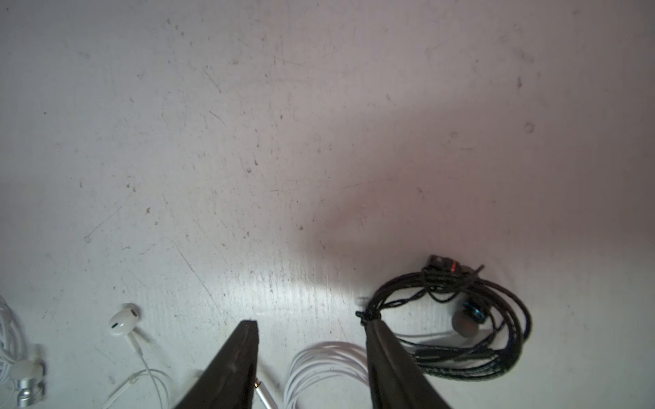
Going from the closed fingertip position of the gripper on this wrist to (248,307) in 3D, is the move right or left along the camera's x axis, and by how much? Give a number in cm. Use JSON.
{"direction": "left", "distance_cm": 4.4}

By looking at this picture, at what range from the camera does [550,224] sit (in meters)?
0.117

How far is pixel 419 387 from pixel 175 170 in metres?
0.160

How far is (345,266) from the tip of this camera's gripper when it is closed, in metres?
0.047

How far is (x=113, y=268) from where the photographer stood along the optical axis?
16.3cm

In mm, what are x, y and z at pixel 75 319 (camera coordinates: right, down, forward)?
(-181, 81, 173)

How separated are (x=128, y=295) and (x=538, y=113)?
26.9 cm

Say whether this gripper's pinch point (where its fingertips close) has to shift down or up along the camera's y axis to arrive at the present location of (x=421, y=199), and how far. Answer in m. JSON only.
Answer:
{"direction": "up", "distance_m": 0.053}

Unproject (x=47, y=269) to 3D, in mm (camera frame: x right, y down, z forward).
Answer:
(-202, 46, 172)

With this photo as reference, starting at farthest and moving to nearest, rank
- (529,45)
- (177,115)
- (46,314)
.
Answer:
1. (46,314)
2. (177,115)
3. (529,45)

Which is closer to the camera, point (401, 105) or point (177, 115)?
point (401, 105)

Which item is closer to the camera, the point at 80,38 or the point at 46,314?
the point at 80,38

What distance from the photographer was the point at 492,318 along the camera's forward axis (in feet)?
0.403

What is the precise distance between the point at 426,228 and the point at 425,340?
0.205ft

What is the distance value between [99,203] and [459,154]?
0.231 meters

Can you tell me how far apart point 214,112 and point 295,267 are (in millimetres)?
101

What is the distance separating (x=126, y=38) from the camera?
144 millimetres

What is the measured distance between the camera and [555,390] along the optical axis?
125mm

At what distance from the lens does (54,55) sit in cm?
15.3

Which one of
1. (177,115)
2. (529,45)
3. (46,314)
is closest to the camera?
(529,45)

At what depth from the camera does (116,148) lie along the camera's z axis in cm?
15.3

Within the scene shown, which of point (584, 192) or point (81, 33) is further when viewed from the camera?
point (81, 33)

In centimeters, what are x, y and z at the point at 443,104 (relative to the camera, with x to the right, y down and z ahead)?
(6.7, -4.9, 12.0)

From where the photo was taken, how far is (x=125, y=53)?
145 mm

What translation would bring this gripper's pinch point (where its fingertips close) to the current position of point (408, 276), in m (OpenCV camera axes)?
(0.050, -0.014, 0.030)

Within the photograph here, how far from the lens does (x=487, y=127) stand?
0.117 m

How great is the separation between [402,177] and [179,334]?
0.177 metres
